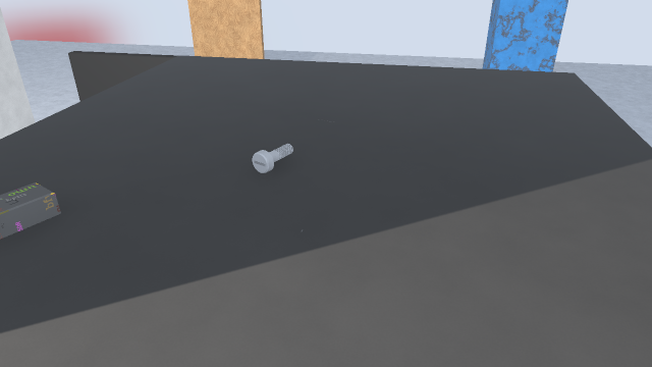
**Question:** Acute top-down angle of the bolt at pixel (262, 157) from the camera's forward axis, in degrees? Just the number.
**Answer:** 36

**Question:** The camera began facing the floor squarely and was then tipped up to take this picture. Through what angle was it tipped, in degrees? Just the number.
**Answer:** 62

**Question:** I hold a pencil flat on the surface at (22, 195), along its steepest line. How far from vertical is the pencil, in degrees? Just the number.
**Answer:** 90

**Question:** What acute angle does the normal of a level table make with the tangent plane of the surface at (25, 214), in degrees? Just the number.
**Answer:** 0

